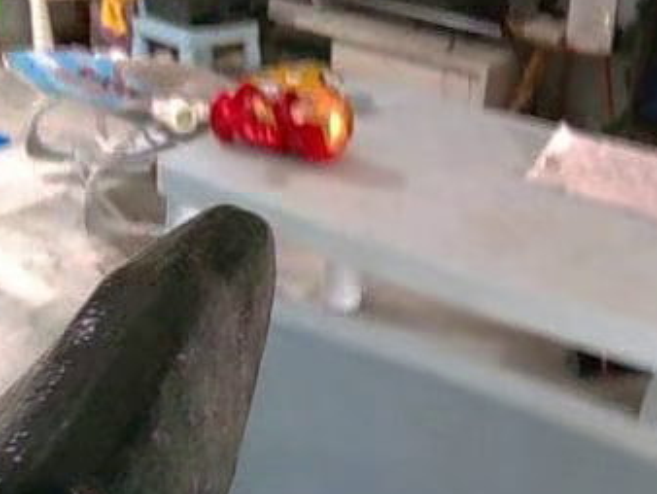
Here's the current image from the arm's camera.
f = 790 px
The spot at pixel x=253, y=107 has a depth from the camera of 101 centimetres.
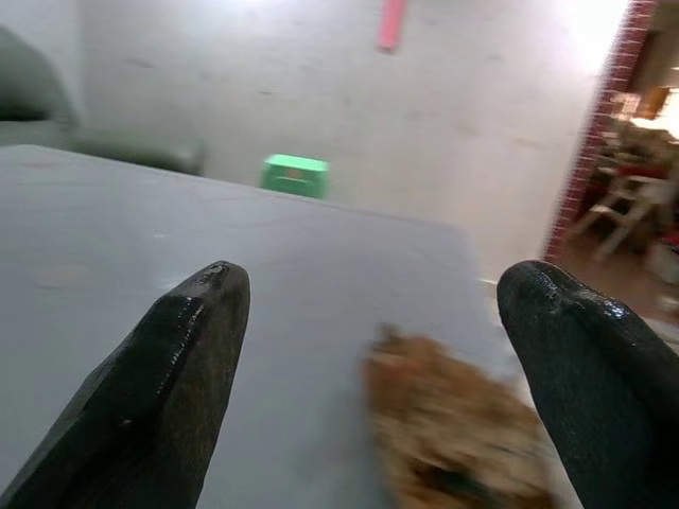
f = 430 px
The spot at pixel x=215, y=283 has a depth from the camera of 8 centimetres.
